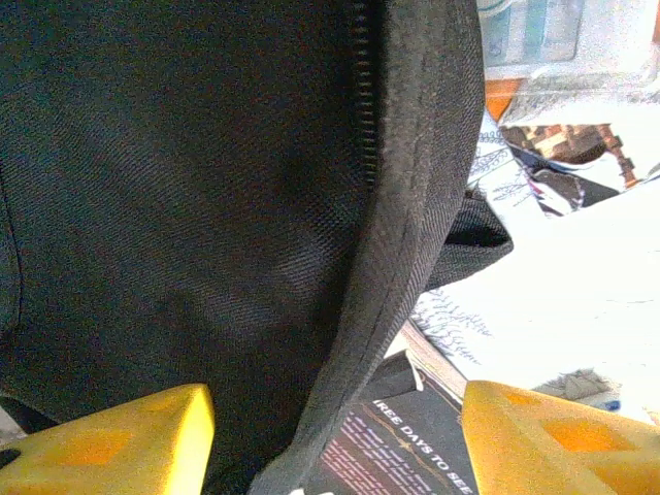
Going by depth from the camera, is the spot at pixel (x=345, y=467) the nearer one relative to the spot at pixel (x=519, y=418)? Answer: No
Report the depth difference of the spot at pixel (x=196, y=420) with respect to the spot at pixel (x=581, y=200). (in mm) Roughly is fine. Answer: -50
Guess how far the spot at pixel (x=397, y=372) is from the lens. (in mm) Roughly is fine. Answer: 201
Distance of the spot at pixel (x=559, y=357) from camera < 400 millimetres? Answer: Yes
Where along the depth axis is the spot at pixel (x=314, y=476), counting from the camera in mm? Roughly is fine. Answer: 301
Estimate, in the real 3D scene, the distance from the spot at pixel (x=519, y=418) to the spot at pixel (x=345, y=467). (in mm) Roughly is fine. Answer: 240
